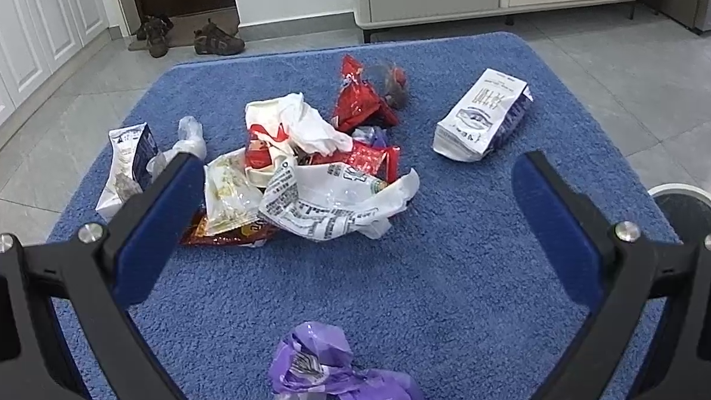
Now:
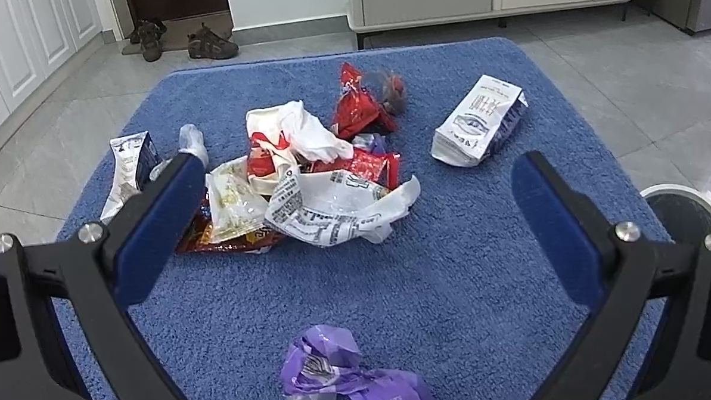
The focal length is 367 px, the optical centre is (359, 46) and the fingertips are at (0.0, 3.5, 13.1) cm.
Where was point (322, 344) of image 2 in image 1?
[312, 342]
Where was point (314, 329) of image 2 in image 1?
[305, 326]
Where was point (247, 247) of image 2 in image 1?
[241, 240]
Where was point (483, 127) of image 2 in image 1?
[487, 121]
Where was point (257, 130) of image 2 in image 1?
[255, 122]
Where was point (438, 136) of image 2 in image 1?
[440, 129]
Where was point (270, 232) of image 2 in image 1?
[265, 225]
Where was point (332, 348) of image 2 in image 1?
[321, 346]
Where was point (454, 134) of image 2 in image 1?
[456, 128]
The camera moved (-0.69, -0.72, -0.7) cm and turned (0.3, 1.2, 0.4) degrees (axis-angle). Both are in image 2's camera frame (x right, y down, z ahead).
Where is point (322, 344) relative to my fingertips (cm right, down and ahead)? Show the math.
Match in image 1: (312, 342)
Lens distortion: too large to triangulate
Depth by eye ~ 15.2 cm
Right of the camera ~ -2.0 cm
Down from the camera ~ 16.5 cm
From the fingertips = (right, down, depth) - fingertips = (-2.0, 16.5, 15.2) - (0.0, 3.5, 13.1) = (-2.0, 13.0, 2.1) cm
Would closing now pinch that exact spot? no
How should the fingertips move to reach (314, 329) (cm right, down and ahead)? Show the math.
Match in image 1: (305, 326)
Lens distortion: too large to triangulate
Depth by eye ~ 16.1 cm
Right of the camera ~ -2.5 cm
Down from the camera ~ 16.0 cm
From the fingertips = (right, down, depth) - fingertips = (-2.5, 16.0, 16.1) - (0.0, 3.5, 13.1) = (-2.5, 12.5, 3.0) cm
Would closing now pinch that exact spot? no
